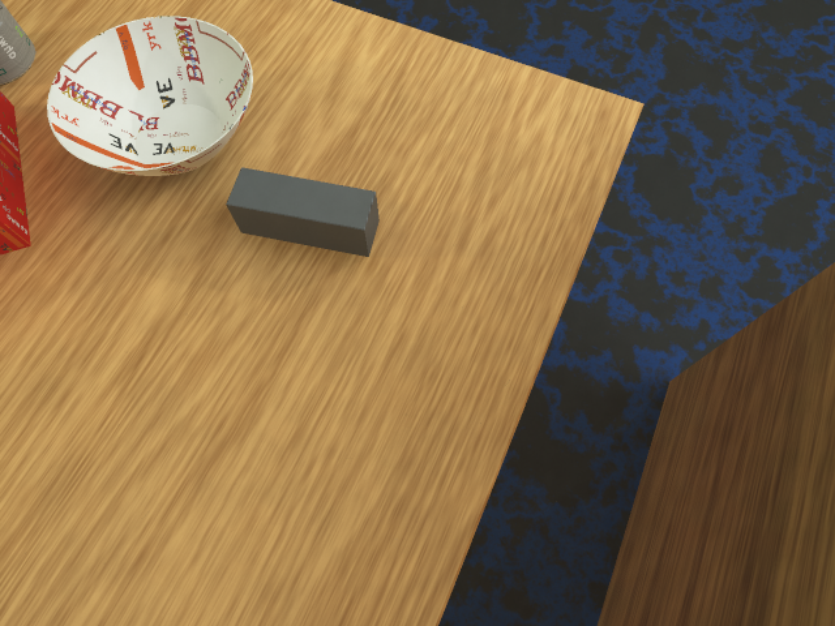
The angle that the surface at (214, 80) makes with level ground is 52°.
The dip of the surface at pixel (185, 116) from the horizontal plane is 0°.
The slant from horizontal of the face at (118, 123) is 50°.
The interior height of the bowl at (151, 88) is 2.5 inches.
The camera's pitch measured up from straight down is 23°.
